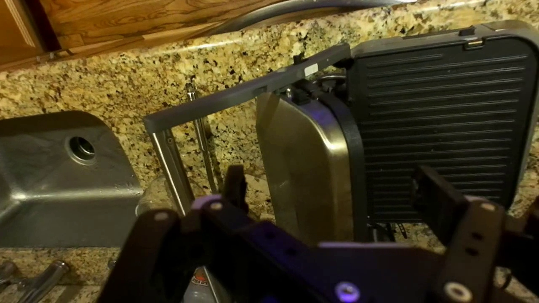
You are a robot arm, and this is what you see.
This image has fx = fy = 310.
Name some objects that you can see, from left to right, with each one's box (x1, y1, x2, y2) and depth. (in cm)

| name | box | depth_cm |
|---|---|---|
| stainless steel sink | [0, 111, 142, 247] | 111.0 |
| chrome faucet | [18, 260, 69, 303] | 85.8 |
| clear glass | [135, 175, 176, 216] | 70.6 |

